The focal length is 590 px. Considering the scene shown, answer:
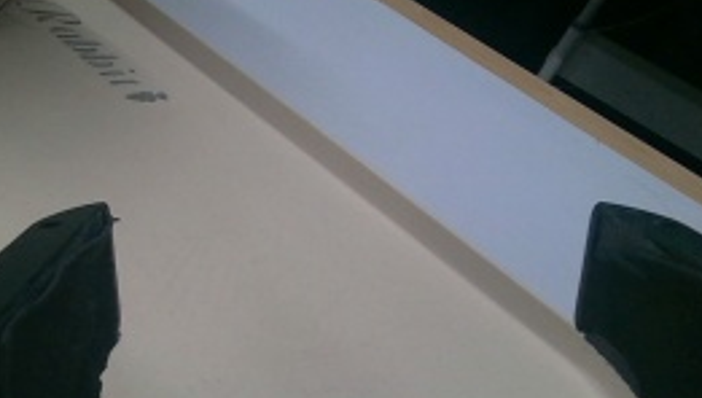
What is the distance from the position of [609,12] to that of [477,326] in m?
1.62

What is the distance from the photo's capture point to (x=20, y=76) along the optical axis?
9.69 inches

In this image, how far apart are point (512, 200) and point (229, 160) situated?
15.9 centimetres

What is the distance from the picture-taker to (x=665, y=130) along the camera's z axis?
5.497ft

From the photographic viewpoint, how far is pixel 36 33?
0.893 ft

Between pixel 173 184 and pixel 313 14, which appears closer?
pixel 173 184

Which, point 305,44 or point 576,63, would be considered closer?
point 305,44

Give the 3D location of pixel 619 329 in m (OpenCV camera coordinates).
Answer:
(0.039, 0.019, 0.090)

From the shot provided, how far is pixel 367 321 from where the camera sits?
0.733 feet

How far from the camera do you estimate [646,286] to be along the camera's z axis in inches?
3.32

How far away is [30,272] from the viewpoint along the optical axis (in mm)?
69

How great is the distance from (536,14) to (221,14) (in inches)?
59.23

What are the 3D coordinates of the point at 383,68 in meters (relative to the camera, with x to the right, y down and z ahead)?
(0.020, -0.086, 0.389)

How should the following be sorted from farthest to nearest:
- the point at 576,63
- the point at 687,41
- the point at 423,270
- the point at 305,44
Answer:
the point at 576,63 → the point at 687,41 → the point at 305,44 → the point at 423,270

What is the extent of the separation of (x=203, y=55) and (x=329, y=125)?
76 mm

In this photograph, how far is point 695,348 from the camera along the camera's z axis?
77mm

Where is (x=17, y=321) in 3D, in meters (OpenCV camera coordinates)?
(-0.037, 0.014, 0.061)

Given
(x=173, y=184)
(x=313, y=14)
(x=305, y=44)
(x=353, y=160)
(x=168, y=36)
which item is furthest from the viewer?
(x=313, y=14)

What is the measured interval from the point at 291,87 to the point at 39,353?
275 millimetres

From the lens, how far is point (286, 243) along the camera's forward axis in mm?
236

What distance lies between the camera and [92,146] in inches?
9.19
